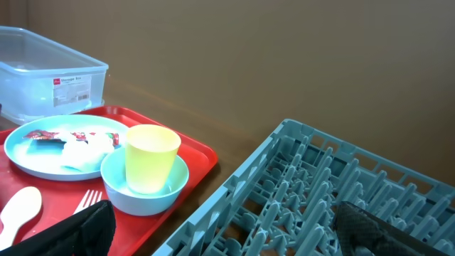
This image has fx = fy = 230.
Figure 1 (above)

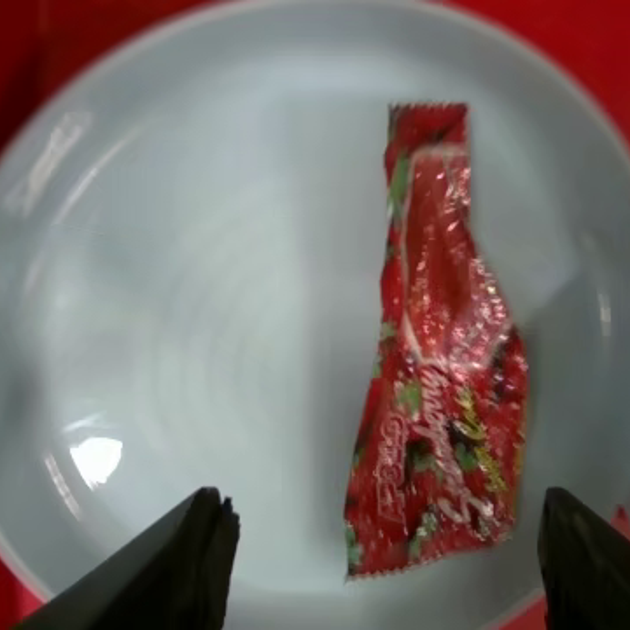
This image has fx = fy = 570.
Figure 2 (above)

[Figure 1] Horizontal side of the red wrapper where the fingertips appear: right
